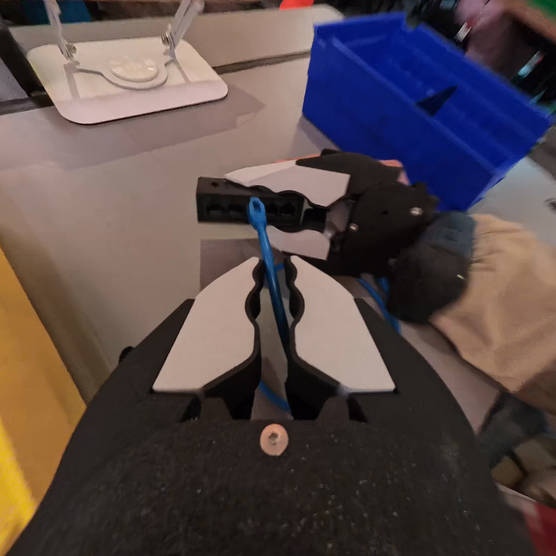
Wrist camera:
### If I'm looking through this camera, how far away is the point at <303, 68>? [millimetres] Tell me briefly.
The distance between the lens and the point at <303, 68> is 442 mm.

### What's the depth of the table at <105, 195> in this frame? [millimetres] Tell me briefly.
The table at <105, 195> lies at roughly 251 mm from the camera.

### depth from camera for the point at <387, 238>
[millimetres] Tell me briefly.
From the lens, the point at <387, 238> is about 178 mm away.

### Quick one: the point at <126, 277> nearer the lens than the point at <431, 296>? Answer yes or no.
no

